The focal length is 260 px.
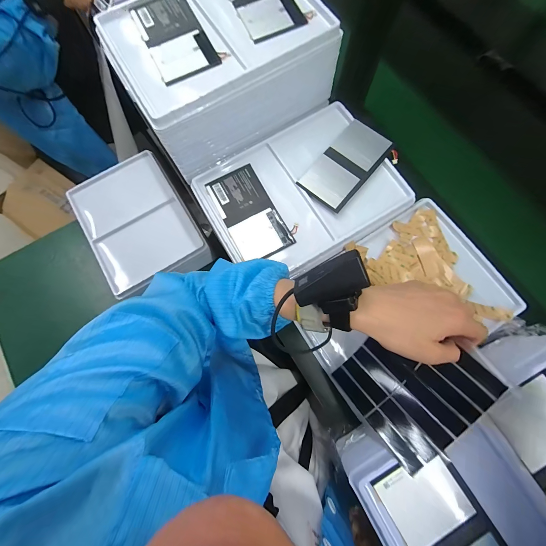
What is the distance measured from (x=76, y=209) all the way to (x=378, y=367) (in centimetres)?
78.5

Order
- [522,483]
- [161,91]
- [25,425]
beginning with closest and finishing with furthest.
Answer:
[25,425], [522,483], [161,91]

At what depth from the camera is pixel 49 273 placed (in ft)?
2.441

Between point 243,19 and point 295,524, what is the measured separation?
70.3cm

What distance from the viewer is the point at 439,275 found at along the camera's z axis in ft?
1.424

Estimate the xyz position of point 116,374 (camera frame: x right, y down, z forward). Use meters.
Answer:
(-0.127, 0.083, 0.208)

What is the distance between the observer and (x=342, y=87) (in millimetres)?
479

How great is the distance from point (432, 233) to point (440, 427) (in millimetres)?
310

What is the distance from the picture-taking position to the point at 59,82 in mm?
672

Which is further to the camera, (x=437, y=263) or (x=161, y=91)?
(x=437, y=263)

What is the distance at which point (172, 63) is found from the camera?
0.391m

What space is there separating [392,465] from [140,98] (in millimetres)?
578

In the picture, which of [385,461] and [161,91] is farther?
[161,91]

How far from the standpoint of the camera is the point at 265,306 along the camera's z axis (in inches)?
11.45

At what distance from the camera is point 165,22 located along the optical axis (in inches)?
16.19

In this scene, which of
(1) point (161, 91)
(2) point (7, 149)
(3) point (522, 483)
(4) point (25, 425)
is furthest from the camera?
(2) point (7, 149)

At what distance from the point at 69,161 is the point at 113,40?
627 mm

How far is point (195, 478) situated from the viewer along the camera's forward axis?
7.56 inches

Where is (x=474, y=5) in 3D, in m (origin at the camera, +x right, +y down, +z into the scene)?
(0.825, -1.095, 1.049)

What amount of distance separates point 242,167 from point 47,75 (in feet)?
1.916

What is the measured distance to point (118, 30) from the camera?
408 mm

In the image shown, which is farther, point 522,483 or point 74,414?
point 522,483

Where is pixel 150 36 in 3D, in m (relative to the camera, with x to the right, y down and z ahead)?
(-0.195, -0.377, 0.407)
